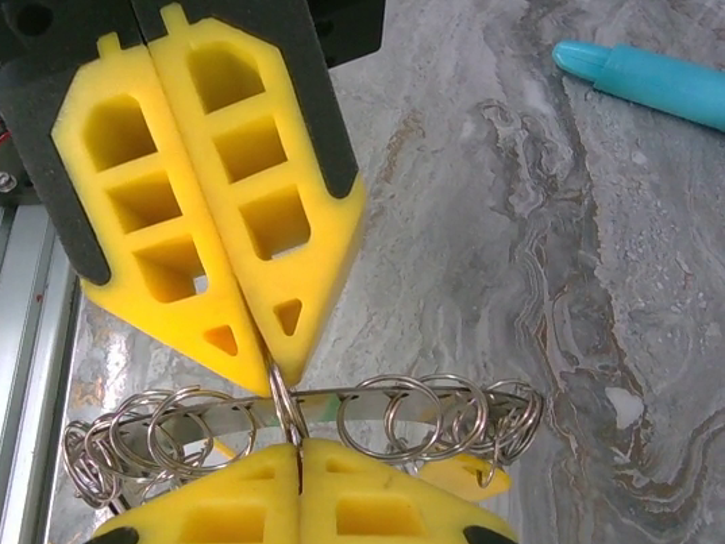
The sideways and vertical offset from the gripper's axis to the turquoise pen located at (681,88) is 26 centimeters right and 3 centimeters up.
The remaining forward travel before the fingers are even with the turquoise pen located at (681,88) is 30 centimeters.
